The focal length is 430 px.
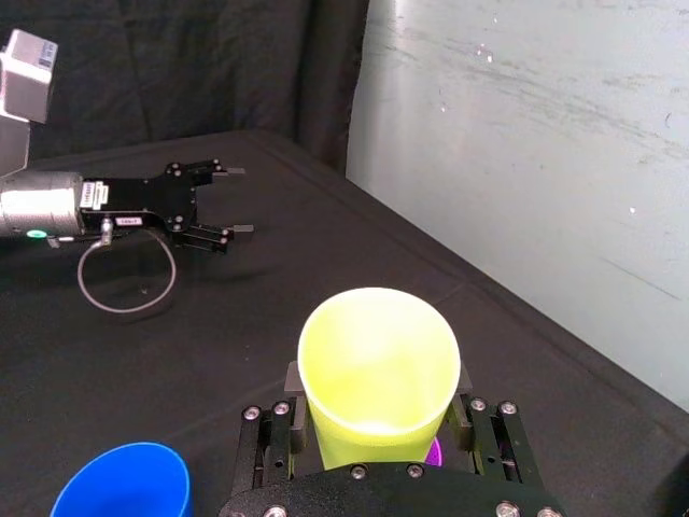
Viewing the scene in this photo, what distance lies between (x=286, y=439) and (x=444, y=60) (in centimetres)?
83.3

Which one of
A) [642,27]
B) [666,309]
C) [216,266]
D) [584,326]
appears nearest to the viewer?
[216,266]

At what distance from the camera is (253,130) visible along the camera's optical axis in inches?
33.93

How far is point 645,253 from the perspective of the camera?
60.8cm

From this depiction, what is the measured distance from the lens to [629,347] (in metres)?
0.668

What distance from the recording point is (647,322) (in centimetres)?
63.2

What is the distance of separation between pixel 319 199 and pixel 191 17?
1.289 feet

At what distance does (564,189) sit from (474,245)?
23.5cm

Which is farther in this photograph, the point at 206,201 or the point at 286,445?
the point at 206,201

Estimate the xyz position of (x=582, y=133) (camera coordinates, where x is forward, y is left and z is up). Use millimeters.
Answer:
(634, -353, 200)

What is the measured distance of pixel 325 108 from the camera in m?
0.898

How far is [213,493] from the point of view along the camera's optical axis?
294 millimetres

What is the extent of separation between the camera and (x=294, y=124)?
91.3 cm

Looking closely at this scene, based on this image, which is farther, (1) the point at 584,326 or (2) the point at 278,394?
(1) the point at 584,326

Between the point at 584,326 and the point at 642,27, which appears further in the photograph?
the point at 584,326

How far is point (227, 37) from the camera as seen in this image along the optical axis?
0.757 metres

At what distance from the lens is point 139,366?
37.5cm

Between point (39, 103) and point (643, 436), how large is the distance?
0.523 m

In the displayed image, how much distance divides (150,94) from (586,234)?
0.770 meters

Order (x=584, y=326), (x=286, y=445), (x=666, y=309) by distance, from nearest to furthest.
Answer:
1. (x=286, y=445)
2. (x=666, y=309)
3. (x=584, y=326)

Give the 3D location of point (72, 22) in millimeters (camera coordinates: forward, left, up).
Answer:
(628, 412, 363)

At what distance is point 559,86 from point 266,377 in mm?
607

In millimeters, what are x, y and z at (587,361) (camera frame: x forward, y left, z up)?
(419, -238, -96)
